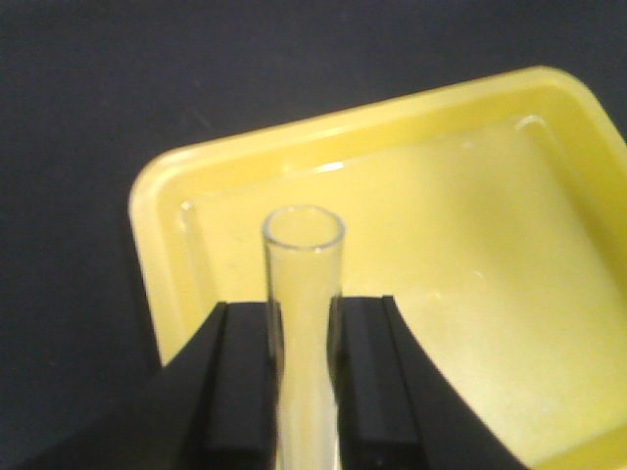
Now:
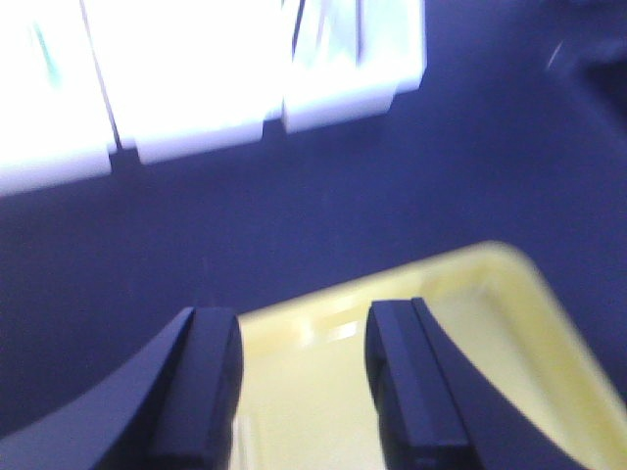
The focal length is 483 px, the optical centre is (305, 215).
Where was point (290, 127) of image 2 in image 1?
out of view
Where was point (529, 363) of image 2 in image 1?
[571, 200]
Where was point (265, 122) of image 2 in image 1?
out of view
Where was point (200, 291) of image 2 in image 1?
[193, 109]
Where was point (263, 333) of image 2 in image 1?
[267, 151]
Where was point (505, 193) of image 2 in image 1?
[558, 14]
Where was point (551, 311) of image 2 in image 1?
[606, 139]
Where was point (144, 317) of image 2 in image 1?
[128, 134]
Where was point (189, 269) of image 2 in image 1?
[180, 84]
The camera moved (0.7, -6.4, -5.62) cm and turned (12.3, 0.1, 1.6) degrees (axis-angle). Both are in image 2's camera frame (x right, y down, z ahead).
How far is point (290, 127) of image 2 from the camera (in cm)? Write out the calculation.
Match in image 1: out of view, so can't triangulate
Estimated depth ≈ 52.8 cm
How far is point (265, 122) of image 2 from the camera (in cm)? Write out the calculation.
Match in image 1: out of view, so can't triangulate
Estimated depth ≈ 54.2 cm
